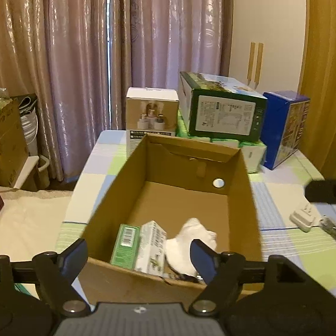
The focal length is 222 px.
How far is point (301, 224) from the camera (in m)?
0.408
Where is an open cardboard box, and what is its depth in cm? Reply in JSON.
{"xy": [247, 191], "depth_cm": 34.1}
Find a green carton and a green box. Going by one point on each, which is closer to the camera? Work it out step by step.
Green carton: at (127, 242), depth ≈ 32.6 cm
Green box: at (223, 114), depth ≈ 50.1 cm
Compare the depths: 32.6 < 50.1
Closer: green carton
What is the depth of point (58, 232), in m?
0.756
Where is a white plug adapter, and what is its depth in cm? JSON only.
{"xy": [303, 215], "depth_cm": 40.9}
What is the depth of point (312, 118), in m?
0.685
